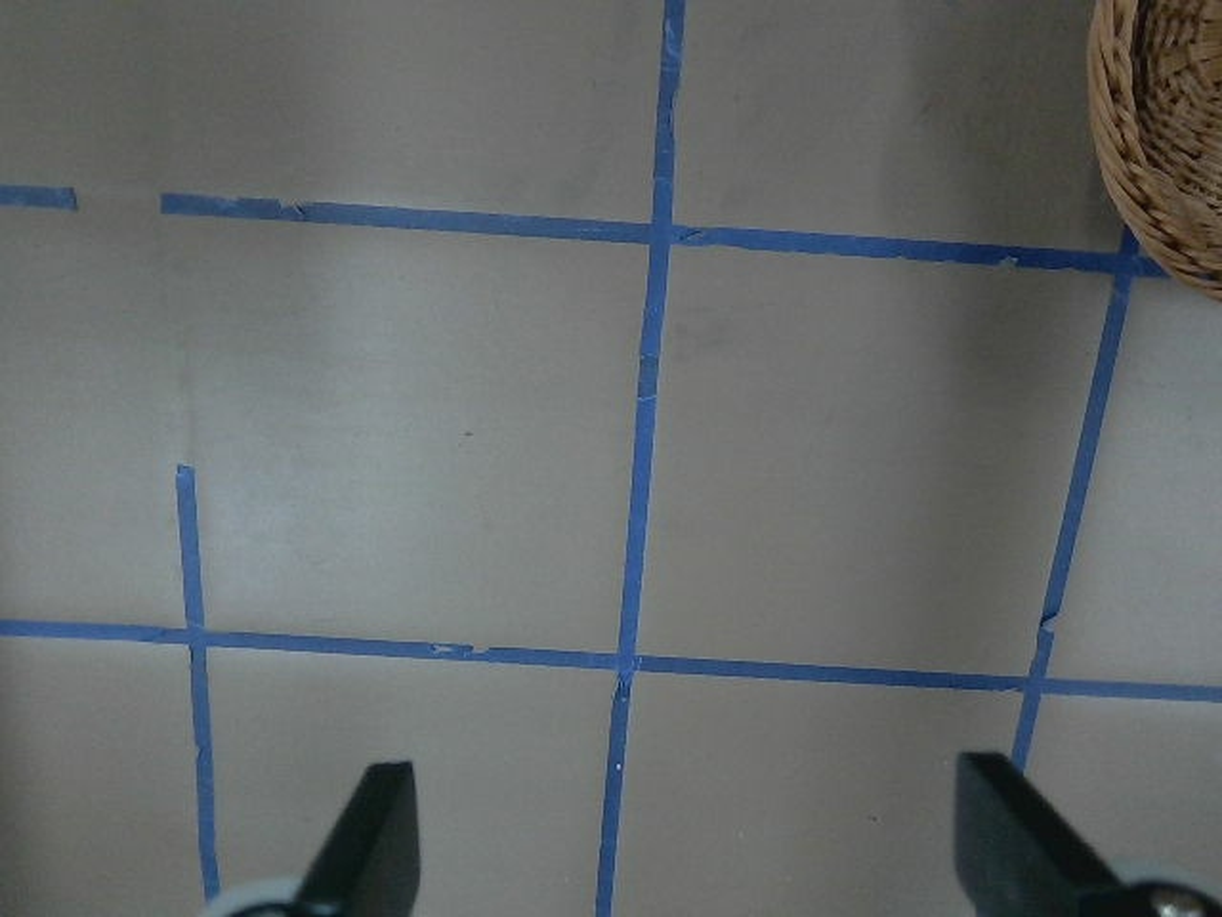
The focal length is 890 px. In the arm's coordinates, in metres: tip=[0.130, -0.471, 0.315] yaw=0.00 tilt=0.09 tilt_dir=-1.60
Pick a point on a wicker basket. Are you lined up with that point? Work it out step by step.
Wicker basket: pixel (1156, 48)
Where the gripper would land: (639, 444)
Gap right in the picture ≈ 0.241 m
Gap up in the picture ≈ 0.186 m
Picture right, in the arm's axes = (cos(yaw), sin(yaw)) = (cos(0.00), sin(0.00)) = (1.000, 0.000)
Picture up, in the arm's axes = (-sin(yaw), cos(yaw)) = (0.000, 1.000)
Move = gap right × picture right + gap up × picture up = 0.241 × (1.000, 0.000) + 0.186 × (0.000, 1.000) = (0.241, 0.186) m
New position = tip + move = (0.130, -0.471) + (0.241, 0.186) = (0.371, -0.285) m
Length of the move = √(0.241² + 0.186²) = 0.304 m
Lined up (within 0.02 m)? 0.304 ≥ 0.02, so no
